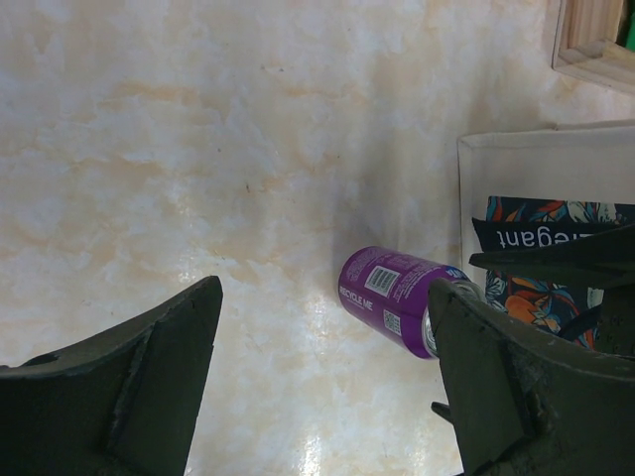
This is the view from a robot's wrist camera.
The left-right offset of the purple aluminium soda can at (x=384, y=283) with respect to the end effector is 1.7 in to the right.
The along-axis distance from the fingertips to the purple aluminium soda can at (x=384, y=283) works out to 2.8 in.
